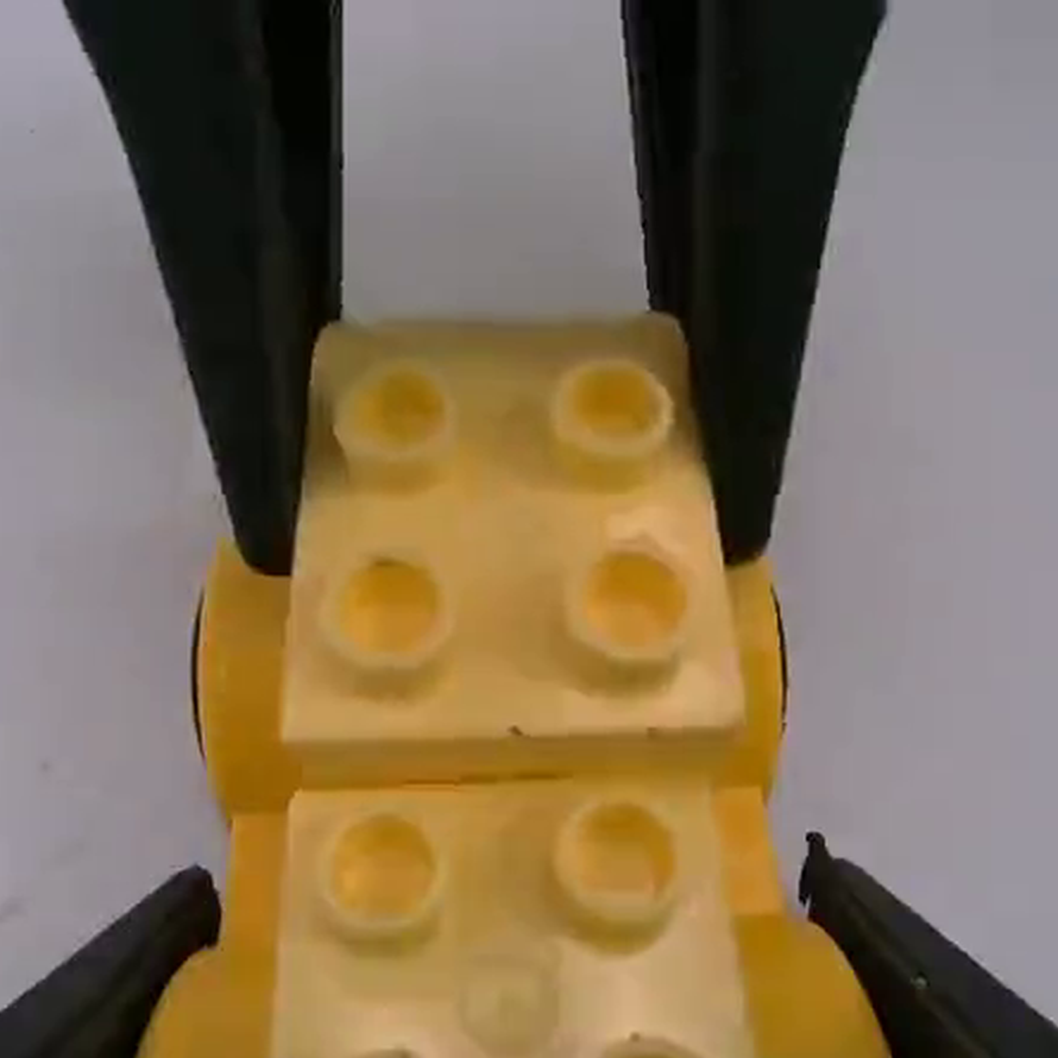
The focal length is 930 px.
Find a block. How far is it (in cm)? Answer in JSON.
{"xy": [509, 964], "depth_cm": 6.4}
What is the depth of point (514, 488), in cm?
7.6
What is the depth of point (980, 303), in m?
0.165
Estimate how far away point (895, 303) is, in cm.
16.4
